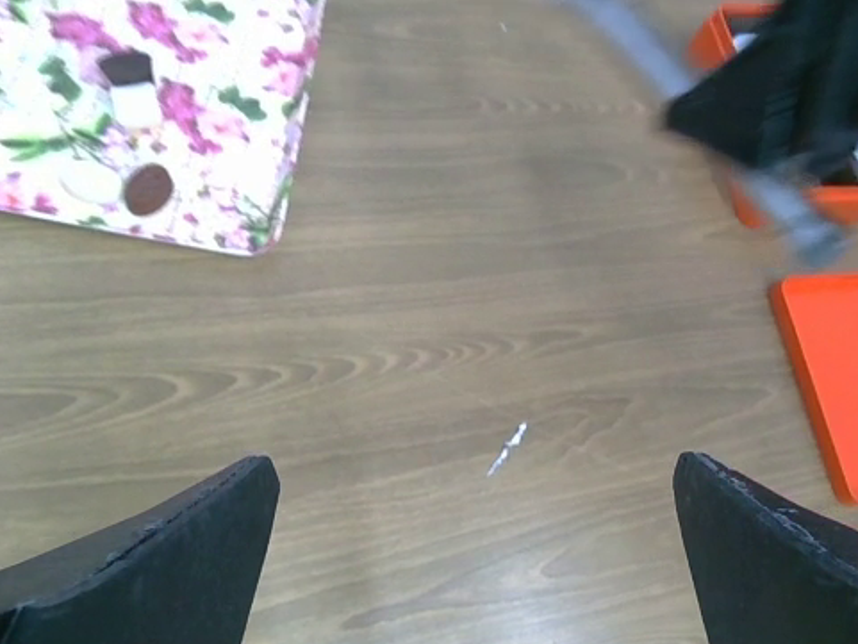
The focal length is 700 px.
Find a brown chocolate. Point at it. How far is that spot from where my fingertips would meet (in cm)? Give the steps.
Where the fingertips would meet: at (471, 470), depth ≈ 14.9 cm
Brown chocolate: at (150, 184), depth ≈ 46.0 cm
Ahead = object depth - fingertip depth = 46.0 - 14.9 = 31.1 cm
Right of the fingertips ≈ -21.7 cm
Down from the fingertips ≈ -15.2 cm
Distance = √(ahead² + right² + down²) = √(31.1² + (-21.7)² + (-15.2)²) = 40.9 cm
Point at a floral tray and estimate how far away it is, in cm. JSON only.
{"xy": [227, 24], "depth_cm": 51.9}
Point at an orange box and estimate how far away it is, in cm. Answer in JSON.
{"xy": [849, 204], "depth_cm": 61.7}
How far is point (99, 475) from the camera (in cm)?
40.0
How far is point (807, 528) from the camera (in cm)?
9.8
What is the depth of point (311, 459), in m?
0.44
